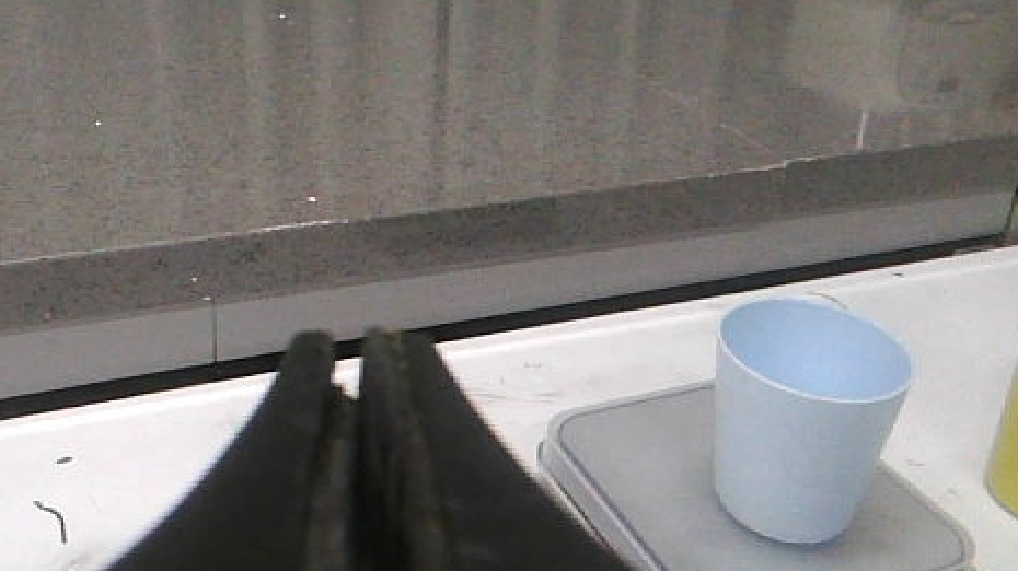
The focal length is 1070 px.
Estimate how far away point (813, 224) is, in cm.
73.7
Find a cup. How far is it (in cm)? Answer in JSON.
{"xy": [835, 377], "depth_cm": 46.2}
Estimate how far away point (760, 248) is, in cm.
73.0
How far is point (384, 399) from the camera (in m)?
0.107
